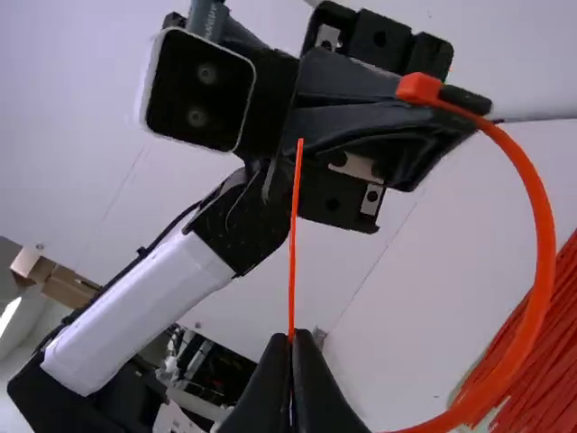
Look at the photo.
Between the point at (442,400) and the point at (190,177), which is further from where the shot was taken?
Answer: point at (190,177)
I need to know: is the point at (310,175) nearer the camera than the point at (59,152) is? True or false?
Answer: true
How far from the camera would you say the point at (495,180) is? (Unit: mm) Roughly is fine. Number only.
Answer: 661
